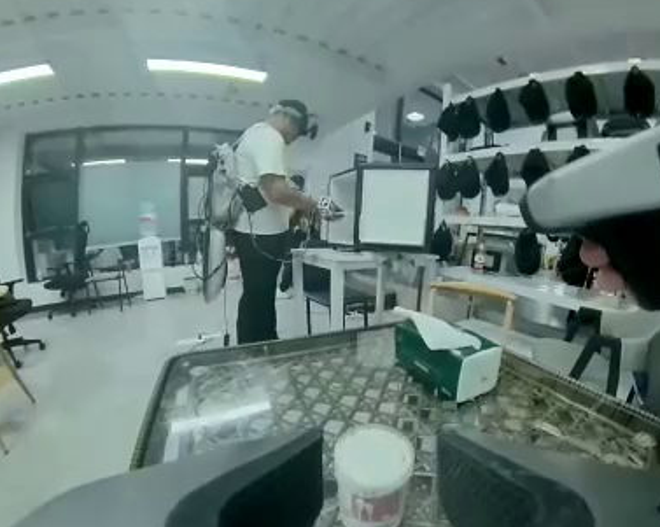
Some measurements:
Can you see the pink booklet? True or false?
False

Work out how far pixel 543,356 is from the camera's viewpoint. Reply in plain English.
Maybe 32.3 inches.

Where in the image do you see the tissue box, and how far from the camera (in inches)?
449,358, 12.3 inches

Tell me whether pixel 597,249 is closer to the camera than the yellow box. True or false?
I can't find the yellow box in this picture.

